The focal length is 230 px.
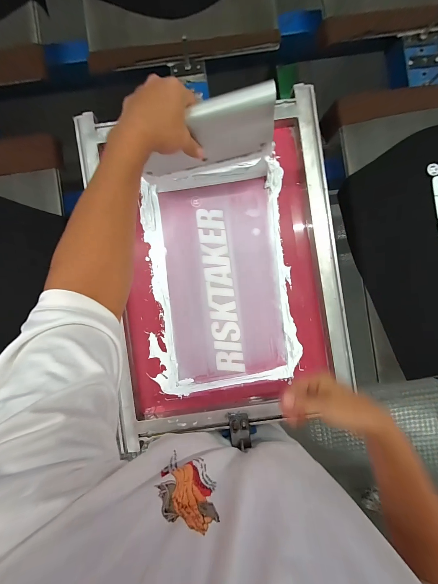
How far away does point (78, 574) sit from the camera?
0.379ft

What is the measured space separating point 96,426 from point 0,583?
0.09 meters

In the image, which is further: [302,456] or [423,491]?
[302,456]

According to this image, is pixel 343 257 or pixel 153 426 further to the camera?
pixel 343 257

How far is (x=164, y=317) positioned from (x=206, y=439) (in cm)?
24.0

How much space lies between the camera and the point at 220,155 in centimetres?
39.2

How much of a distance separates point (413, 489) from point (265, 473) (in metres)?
0.17

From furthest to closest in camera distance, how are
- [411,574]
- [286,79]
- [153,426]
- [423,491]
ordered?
1. [286,79]
2. [153,426]
3. [423,491]
4. [411,574]

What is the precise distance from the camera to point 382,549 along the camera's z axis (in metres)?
0.24

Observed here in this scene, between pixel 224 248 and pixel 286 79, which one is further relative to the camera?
pixel 286 79

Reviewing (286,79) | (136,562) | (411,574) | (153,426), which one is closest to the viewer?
(136,562)

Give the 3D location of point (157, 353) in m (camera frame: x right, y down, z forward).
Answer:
(-0.130, 0.128, 0.482)

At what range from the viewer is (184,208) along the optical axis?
1.593 feet

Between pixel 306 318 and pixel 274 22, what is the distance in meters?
0.62

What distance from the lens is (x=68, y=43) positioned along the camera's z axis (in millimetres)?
525

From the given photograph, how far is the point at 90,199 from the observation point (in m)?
0.25

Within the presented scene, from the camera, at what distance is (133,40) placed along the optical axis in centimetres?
49.8

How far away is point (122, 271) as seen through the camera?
276 millimetres

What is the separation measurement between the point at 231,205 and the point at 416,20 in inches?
19.40

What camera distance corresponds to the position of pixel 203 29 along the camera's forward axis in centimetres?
50.4

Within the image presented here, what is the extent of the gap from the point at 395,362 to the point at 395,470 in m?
0.26

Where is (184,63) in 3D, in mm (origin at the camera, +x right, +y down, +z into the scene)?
(-74, -476, 484)

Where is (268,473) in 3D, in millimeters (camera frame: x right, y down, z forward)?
(64, 238, 306)
